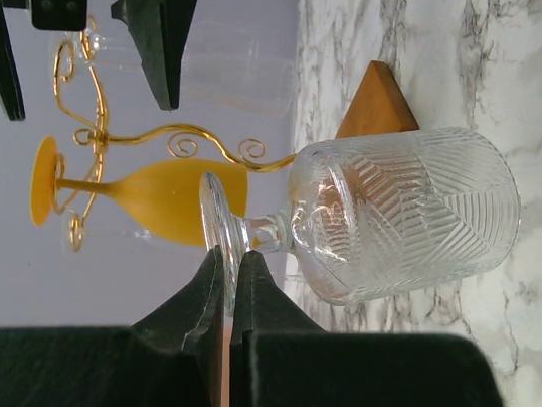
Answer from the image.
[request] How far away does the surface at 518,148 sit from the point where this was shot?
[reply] Approx. 0.284 meters.
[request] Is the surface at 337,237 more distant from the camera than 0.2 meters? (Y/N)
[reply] N.
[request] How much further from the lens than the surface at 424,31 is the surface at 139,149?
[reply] Approx. 0.371 meters.
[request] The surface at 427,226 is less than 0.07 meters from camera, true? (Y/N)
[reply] N.
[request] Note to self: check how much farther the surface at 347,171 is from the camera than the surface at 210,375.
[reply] Approx. 0.072 meters.
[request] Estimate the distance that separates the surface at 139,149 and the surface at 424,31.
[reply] Approx. 0.561 meters.
